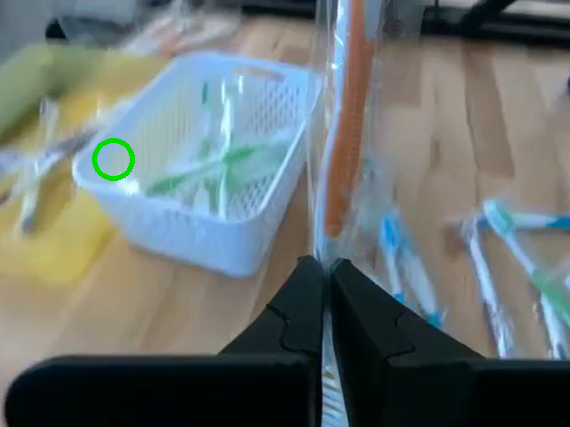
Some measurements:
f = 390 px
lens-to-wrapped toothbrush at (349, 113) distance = 0.102 m
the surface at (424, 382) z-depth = 0.045 m
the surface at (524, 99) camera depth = 0.482 m
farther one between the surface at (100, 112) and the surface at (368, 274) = The surface at (100, 112)
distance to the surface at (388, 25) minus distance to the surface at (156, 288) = 0.282 m
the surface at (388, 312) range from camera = 0.073 m
